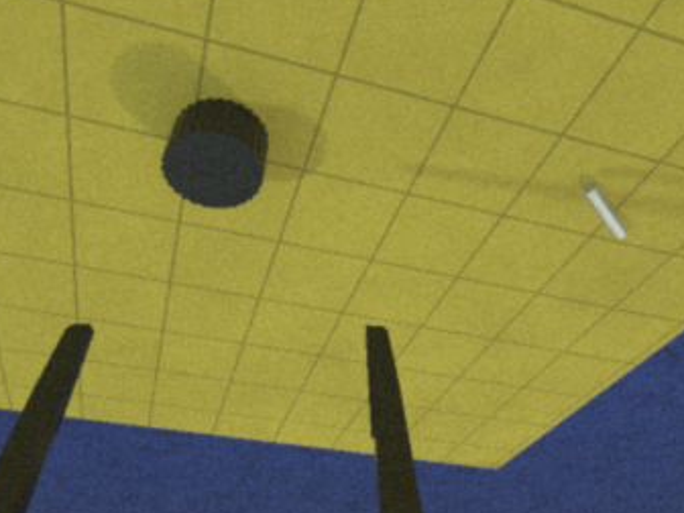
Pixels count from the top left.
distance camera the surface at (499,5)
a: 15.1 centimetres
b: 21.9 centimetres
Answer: a
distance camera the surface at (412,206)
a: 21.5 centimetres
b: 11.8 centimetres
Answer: a
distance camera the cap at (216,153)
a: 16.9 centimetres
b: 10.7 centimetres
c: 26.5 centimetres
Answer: a
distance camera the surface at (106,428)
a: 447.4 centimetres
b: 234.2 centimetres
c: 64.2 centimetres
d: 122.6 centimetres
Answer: b
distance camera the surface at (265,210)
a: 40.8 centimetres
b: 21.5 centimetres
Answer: b
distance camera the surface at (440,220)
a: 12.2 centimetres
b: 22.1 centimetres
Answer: b
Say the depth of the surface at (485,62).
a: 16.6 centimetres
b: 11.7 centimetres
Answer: a
